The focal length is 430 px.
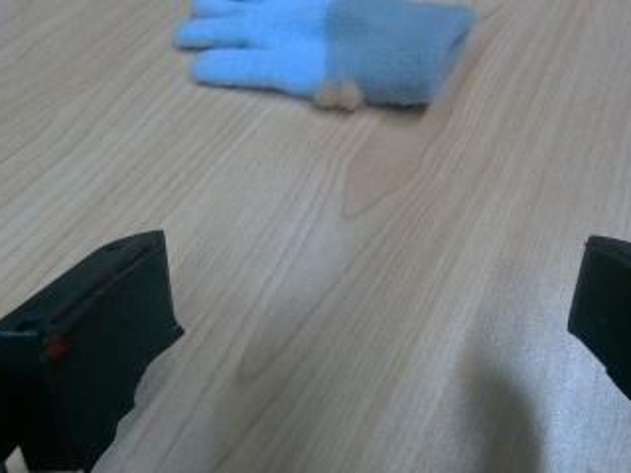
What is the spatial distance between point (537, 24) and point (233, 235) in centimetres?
17.2

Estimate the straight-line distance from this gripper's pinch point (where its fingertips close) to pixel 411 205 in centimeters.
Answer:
3.5

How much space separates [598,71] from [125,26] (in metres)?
0.22

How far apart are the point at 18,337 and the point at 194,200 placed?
0.299ft

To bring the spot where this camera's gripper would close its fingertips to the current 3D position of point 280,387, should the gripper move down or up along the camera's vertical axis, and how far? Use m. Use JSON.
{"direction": "down", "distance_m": 0.032}

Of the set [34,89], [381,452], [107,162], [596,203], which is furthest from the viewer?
[34,89]

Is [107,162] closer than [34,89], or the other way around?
[107,162]

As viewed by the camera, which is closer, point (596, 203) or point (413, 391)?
point (413, 391)

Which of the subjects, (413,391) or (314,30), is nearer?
(413,391)

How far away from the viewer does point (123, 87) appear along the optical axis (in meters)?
0.18

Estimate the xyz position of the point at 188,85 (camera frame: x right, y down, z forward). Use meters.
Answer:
(-0.053, -0.064, 0.181)

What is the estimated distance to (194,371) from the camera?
0.368ft

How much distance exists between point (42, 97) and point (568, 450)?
22.2cm

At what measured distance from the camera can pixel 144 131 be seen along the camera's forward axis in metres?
0.17

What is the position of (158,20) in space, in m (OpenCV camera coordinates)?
(-0.077, -0.107, 0.212)

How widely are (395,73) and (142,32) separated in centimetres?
13.0

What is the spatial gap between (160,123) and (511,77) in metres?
0.14

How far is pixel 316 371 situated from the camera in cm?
11.0

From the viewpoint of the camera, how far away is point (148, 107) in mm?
174

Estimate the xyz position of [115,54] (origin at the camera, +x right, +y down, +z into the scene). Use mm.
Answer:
(-92, -84, 197)

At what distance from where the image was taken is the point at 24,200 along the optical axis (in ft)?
0.49

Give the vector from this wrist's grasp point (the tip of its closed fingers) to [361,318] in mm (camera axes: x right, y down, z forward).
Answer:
(-2, 16, 5)

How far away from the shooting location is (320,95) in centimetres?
16.5

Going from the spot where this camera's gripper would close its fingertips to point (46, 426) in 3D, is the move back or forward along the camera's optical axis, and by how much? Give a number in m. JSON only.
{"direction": "back", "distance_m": 0.051}

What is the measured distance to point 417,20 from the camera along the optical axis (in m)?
0.17

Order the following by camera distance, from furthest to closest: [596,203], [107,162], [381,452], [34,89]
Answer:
[34,89] → [107,162] → [596,203] → [381,452]

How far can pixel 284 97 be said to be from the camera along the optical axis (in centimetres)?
17.2
